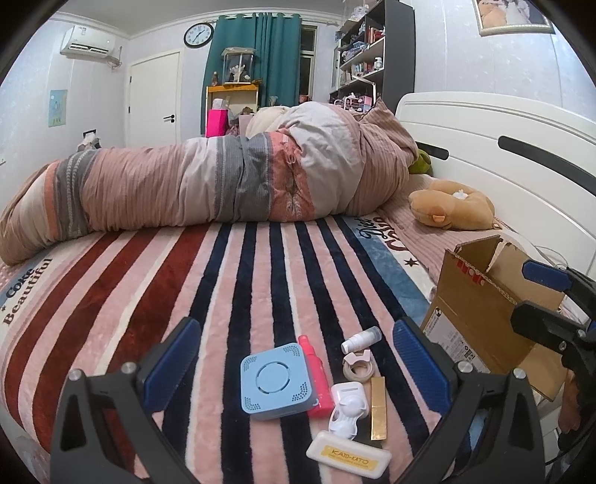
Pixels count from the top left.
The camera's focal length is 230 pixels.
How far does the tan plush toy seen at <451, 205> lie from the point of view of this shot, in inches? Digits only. 19
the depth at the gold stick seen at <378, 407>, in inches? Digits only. 8
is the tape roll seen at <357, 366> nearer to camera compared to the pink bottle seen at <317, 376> No.
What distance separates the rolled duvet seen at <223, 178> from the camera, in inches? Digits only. 21
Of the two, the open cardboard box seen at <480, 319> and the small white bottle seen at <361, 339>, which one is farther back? small white bottle
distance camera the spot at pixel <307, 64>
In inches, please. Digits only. 88
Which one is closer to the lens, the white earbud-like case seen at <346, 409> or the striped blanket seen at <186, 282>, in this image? white earbud-like case
